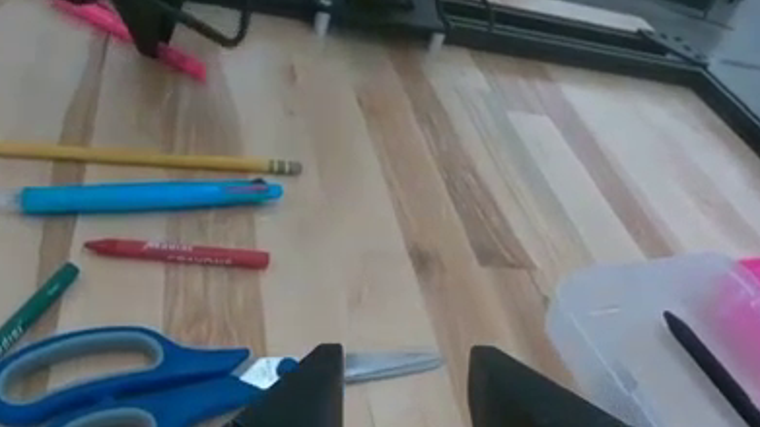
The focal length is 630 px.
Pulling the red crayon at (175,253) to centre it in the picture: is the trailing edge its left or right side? left
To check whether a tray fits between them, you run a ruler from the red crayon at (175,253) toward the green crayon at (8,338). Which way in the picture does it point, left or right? left
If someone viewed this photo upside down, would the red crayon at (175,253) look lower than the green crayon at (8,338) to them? yes
